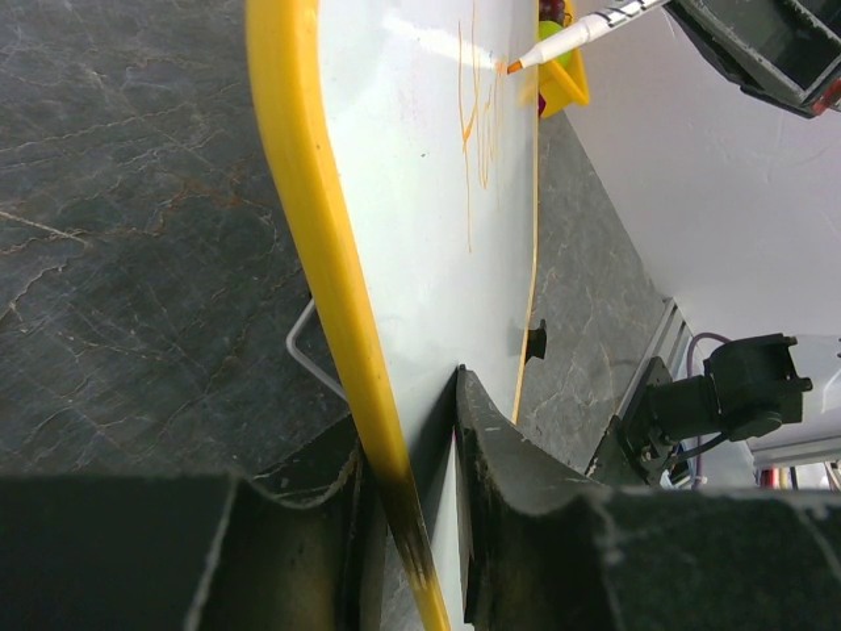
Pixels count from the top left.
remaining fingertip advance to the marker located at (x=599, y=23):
14.5 cm
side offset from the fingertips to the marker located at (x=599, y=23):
7.3 cm right
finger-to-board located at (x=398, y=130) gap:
8.1 cm
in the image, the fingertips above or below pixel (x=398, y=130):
below
